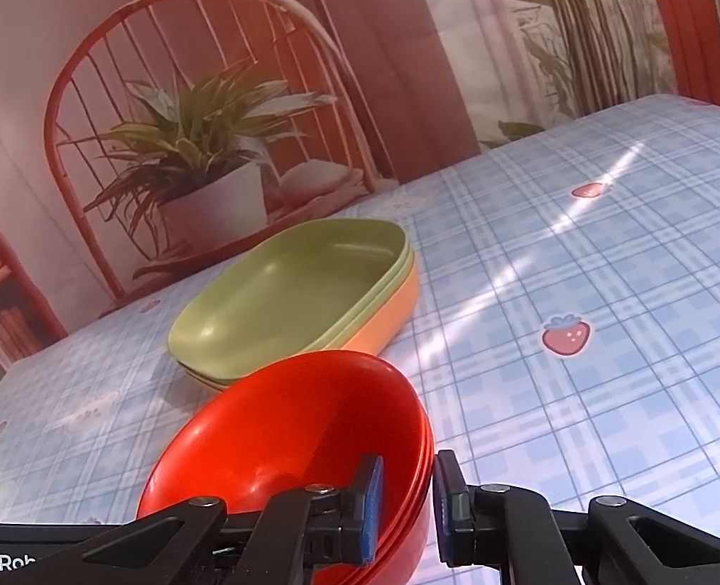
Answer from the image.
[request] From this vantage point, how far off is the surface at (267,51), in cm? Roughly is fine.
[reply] 57 cm
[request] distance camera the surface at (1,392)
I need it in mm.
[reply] 580 mm
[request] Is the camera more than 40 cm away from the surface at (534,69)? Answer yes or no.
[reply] yes
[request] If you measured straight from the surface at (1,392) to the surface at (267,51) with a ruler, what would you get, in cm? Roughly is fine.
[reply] 54 cm
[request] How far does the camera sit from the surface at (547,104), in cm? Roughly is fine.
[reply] 61 cm
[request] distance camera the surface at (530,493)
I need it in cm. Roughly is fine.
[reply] 9 cm
